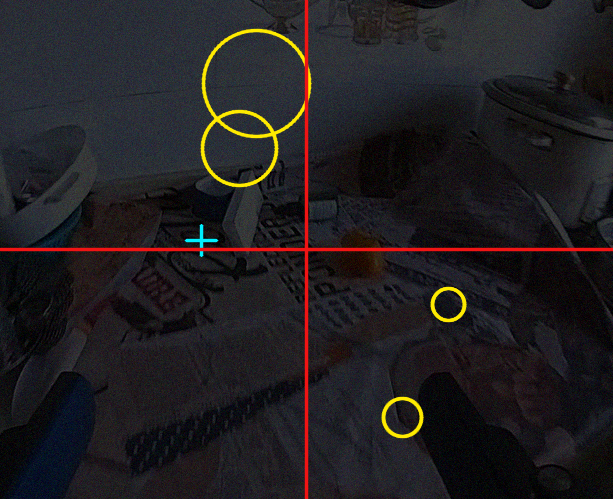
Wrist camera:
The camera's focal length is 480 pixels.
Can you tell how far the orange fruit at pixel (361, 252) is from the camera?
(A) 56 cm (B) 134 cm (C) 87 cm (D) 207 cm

(A) 56 cm

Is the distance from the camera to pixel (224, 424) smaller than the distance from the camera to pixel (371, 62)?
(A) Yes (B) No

(A) Yes

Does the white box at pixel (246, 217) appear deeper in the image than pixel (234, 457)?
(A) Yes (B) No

(A) Yes

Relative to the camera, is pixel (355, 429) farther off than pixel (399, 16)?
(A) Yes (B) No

(B) No

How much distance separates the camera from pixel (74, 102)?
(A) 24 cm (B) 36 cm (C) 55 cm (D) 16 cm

(C) 55 cm

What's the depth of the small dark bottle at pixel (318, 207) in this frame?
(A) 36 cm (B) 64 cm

(B) 64 cm

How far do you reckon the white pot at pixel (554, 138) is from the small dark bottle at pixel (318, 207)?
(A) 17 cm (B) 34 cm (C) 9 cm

(B) 34 cm

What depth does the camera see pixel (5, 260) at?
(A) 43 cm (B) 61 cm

(A) 43 cm

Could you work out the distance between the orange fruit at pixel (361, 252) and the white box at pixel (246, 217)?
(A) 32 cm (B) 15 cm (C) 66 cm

(B) 15 cm

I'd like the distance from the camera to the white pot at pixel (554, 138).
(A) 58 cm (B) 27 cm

(A) 58 cm

